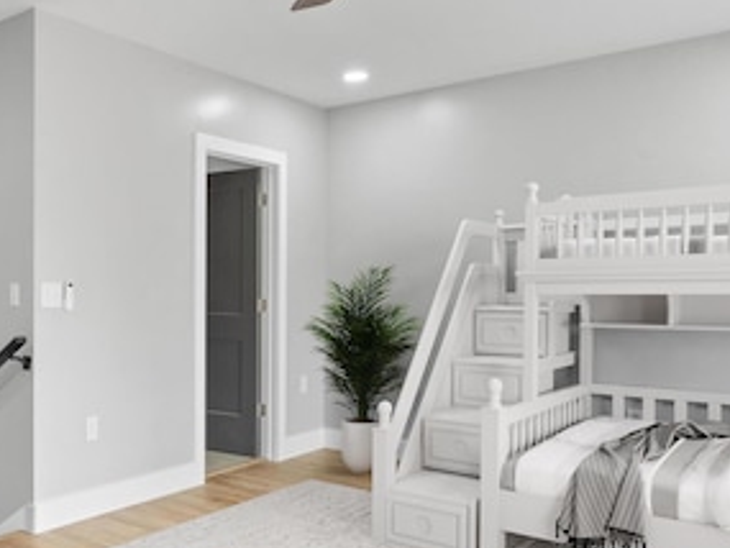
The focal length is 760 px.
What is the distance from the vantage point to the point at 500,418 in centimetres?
339

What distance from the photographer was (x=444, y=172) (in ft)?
17.7

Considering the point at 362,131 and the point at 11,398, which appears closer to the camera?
the point at 11,398

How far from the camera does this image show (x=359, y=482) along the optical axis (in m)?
4.69

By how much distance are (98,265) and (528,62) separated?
9.43 ft

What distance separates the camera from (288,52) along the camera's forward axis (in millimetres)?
4415

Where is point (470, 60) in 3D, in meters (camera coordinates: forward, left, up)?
(4.85, -0.57, 1.26)

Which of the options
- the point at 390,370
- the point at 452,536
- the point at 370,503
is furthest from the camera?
the point at 390,370

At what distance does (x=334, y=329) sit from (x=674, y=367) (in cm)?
201

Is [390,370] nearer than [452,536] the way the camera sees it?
No

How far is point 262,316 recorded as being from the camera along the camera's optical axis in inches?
206

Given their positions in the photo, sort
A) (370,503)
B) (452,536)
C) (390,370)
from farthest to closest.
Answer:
(390,370), (370,503), (452,536)

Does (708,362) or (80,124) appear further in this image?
(708,362)

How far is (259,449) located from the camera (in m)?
5.19

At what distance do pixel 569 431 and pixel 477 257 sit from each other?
1.52 m

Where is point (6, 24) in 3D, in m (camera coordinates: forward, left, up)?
(3.61, 1.82, 1.28)

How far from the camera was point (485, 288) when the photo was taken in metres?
4.72

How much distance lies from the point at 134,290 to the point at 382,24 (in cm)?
191

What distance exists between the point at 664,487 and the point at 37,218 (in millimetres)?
2896

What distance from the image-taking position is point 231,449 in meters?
5.33

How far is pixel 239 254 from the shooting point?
534 cm

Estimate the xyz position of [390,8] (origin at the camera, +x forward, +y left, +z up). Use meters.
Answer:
(3.87, -0.08, 1.28)

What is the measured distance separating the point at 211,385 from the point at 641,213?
3.07 metres
